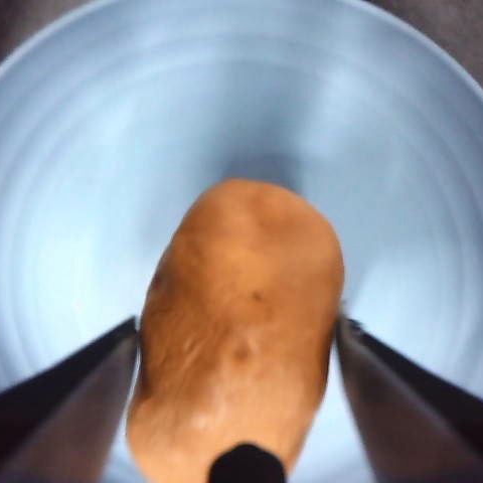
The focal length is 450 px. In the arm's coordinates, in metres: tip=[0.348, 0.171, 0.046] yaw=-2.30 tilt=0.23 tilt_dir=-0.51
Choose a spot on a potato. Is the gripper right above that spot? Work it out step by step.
Potato: at (237, 322)
Going straight down, the gripper lands at: (239, 327)
Error right in the picture ≈ 0.001 m
Error up in the picture ≈ 0.011 m
Picture right, in the arm's axes = (cos(yaw), sin(yaw)) = (cos(-2.30), sin(-2.30)) = (-0.666, -0.746)
Picture up, in the arm's axes = (-sin(yaw), cos(yaw)) = (0.746, -0.666)
Move = error right × picture right + error up × picture up = 0.001 × (-0.666, -0.746) + 0.011 × (0.746, -0.666) = (0.008, -0.008) m
New position = tip + move = (0.348, 0.171) + (0.008, -0.008) = (0.356, 0.163) m
Distance to move = √(0.008² + (-0.008)²) = 0.011 m
Lined up (within 0.02 m)? 0.011 < 0.02, so yes
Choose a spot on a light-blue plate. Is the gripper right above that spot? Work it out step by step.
Light-blue plate: at (39, 200)
Going straight down, the gripper lands at: (239, 327)
Error right in the picture ≈ -0.069 m
Error up in the picture ≈ 0.035 m
Picture right, in the arm's axes = (cos(yaw), sin(yaw)) = (cos(-2.30), sin(-2.30)) = (-0.666, -0.746)
Picture up, in the arm's axes = (-sin(yaw), cos(yaw)) = (0.746, -0.666)
Move = error right × picture right + error up × picture up = -0.069 × (-0.666, -0.746) + 0.035 × (0.746, -0.666) = (0.072, 0.028) m
New position = tip + move = (0.348, 0.171) + (0.072, 0.028) = (0.420, 0.199) m
Distance to move = √(0.072² + 0.028²) = 0.077 m
Lined up (within 0.02 m)? 0.077 ≥ 0.02, so no
